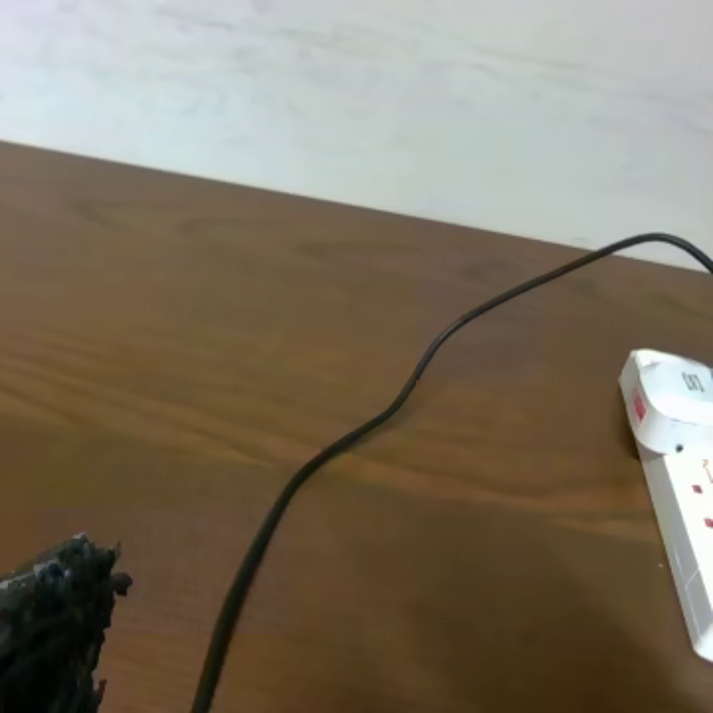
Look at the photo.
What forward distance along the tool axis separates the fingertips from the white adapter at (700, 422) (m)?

0.211m

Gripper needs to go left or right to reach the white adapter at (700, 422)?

Right

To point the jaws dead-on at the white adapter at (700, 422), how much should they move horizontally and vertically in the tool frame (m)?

0.146m to the right and 0.096m down

